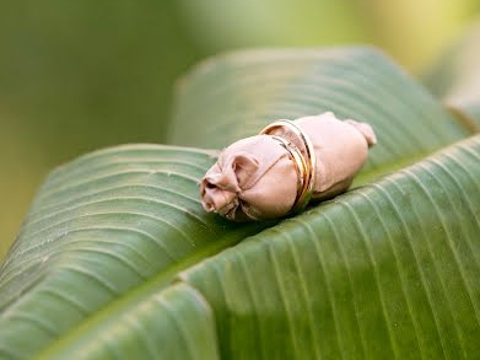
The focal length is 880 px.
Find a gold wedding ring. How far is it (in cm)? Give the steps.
Position in the image: (297, 160)
Opposite edges: (284, 119), (308, 202)
Size in pixels = √((308 - 284)² + (202 - 119)²) = 86 px
Real size ≈ 2.0 cm
Depth = focal length × real size / size in pixels = 880 × 2.0 / 86 = 20.5 cm
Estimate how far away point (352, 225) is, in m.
0.208
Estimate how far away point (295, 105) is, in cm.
26.3
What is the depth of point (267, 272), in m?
0.195
